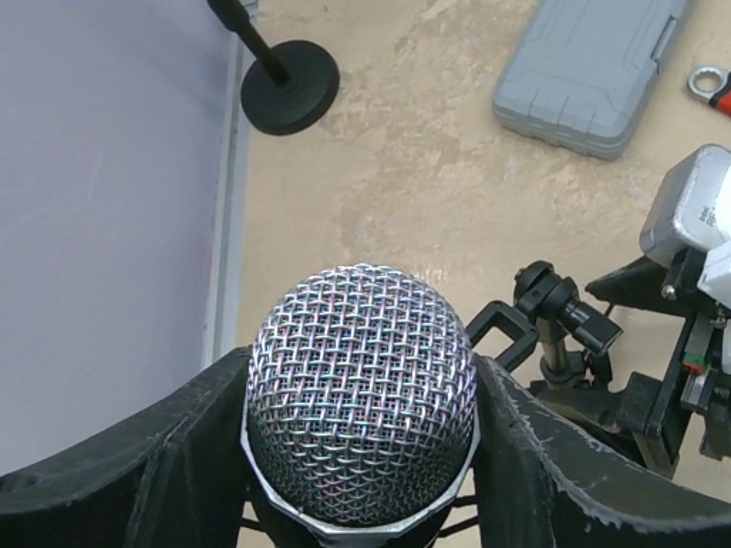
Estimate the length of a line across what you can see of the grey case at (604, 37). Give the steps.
Physical size: about 11.7 cm
Endpoints: (538, 7), (662, 64)
Size in pixels = sqrt((662 - 538)^2 + (64 - 7)^2) = 136 px
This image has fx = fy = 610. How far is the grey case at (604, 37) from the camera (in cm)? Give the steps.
Depth = focal length * physical size / size in pixels = 610 * 11.7 / 136 = 52.5 cm
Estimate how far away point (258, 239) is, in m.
0.600
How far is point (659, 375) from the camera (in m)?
0.451
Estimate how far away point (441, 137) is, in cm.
57.3
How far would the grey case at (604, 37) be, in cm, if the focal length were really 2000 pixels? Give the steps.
Depth = focal length * physical size / size in pixels = 2000 * 11.7 / 136 = 172.1 cm
